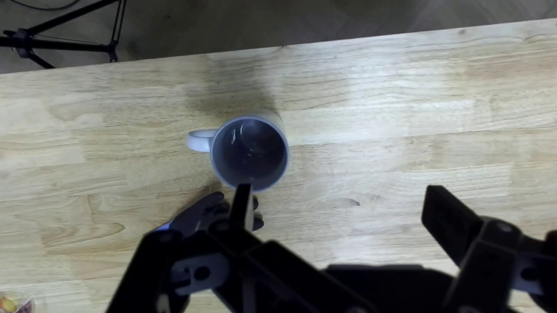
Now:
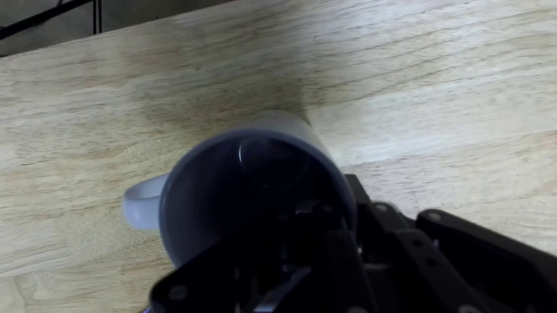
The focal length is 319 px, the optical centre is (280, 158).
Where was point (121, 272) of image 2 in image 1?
[156, 197]
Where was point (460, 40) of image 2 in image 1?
[358, 84]
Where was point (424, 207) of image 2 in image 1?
[336, 172]
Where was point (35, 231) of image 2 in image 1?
[106, 167]
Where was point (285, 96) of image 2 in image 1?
[265, 103]
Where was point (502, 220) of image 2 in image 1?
[377, 183]
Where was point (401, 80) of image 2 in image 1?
[328, 102]
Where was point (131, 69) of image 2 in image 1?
[180, 78]
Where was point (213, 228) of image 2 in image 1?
[225, 164]
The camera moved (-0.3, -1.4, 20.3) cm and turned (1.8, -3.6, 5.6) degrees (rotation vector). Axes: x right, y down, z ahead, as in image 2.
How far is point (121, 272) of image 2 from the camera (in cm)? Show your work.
In image 1: (156, 197)
Lens distortion: small
Without the rotation = (156, 197) rotated by (-1.8, 3.6, -5.6) degrees = (183, 217)
Parallax in x = 183 - 121 = 62 px
Pixels from centre = 183 - 280 = -97 px
Depth = (focal length × move right - pixels from centre × move ahead) / parallax = (319 × (-0.3) - (-97) × 20.3) / 62 = (-95.7 - (-1969.1)) / 62 = 1873.4 / 62 = 30.2 cm
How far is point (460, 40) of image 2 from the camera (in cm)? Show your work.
In image 1: (358, 84)
Lens distortion: small
Without the rotation = (358, 84) rotated by (-1.8, 3.6, -5.6) degrees = (372, 85)
Parallax in x = 372 - 460 = -88 px
Pixels from centre = 372 - 280 = 92 px
Depth = (focal length × move right - pixels from centre × move ahead) / parallax = (319 × (-0.3) - 92 × 20.3) / (-88) = (-95.7 - 1867.6) / (-88) = -1963.3 / (-88) = 22.3 cm
